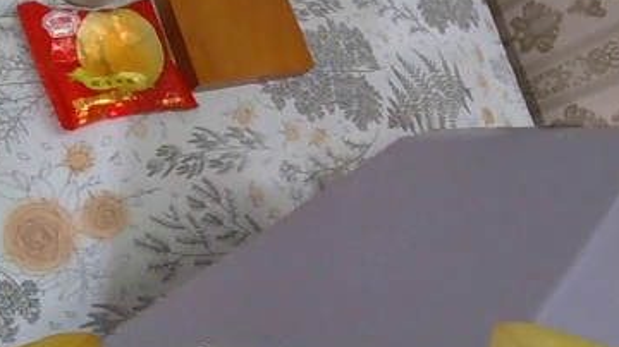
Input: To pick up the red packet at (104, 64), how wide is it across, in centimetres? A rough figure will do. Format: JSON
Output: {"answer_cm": 9}
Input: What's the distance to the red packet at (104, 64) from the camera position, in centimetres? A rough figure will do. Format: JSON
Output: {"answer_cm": 43}
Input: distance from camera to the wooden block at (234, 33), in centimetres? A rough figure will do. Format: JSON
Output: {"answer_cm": 51}
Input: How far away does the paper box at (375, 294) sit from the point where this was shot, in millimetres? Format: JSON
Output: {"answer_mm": 230}
